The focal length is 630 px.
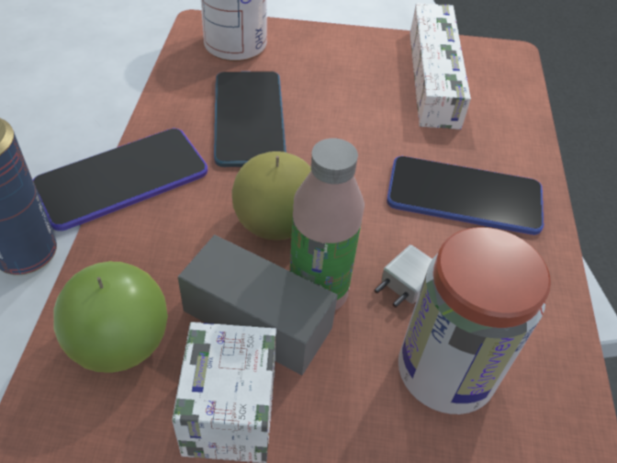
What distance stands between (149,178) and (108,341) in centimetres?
21.0

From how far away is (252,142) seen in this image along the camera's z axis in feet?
2.058

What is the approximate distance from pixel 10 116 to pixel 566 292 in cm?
56.5

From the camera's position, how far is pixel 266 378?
1.331 ft

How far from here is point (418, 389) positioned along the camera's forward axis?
1.490 feet

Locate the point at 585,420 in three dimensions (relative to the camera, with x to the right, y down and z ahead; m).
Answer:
(0.200, 0.136, 0.467)

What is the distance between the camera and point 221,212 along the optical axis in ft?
1.891

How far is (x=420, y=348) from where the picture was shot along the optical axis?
0.426 metres

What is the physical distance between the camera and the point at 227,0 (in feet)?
2.183

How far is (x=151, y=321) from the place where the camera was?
0.436 m

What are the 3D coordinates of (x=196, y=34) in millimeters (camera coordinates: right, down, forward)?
(-136, -238, 759)

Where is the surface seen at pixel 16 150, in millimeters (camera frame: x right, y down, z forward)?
(-210, -58, 445)

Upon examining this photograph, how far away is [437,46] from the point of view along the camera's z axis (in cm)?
69.6

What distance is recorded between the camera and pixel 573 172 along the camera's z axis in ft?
6.612

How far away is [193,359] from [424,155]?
34.0 cm

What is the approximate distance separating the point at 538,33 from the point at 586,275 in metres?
2.226

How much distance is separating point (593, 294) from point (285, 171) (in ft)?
0.915

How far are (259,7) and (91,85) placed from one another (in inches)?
8.03
